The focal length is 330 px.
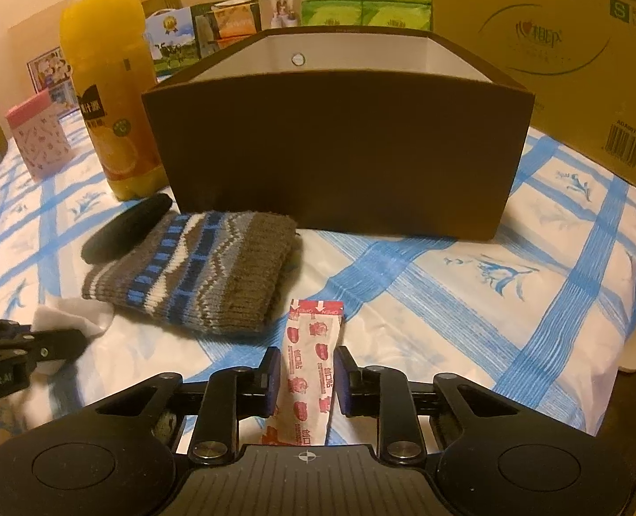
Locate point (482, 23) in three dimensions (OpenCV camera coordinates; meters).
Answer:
(0.252, -0.360, 0.363)

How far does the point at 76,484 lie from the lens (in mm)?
37

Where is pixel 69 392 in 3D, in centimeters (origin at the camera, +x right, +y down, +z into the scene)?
(-15.5, 8.3, 15.0)

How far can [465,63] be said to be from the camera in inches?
10.32

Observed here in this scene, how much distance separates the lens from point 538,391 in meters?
0.139

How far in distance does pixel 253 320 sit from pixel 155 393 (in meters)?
0.089

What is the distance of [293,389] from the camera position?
14.2cm

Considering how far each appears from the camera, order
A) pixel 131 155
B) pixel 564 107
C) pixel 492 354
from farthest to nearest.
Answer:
pixel 564 107 > pixel 131 155 > pixel 492 354

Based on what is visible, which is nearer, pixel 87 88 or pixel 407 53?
pixel 87 88

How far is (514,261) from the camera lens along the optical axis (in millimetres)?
207

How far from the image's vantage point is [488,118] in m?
0.161

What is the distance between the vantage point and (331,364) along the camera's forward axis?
0.495ft

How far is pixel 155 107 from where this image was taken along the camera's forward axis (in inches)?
6.96

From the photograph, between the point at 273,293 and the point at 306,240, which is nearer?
the point at 273,293

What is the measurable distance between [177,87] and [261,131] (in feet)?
0.197

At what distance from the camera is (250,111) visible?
0.177 meters

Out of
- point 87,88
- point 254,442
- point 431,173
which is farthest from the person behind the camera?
point 87,88

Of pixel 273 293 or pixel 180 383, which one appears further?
pixel 273 293

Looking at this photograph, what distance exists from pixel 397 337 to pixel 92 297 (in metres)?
0.194

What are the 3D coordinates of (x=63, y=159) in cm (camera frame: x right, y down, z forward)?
(-40.7, -16.6, 40.1)

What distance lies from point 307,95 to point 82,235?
25.3 cm

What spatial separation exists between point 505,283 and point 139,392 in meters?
0.204

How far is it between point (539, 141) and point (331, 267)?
0.370 meters
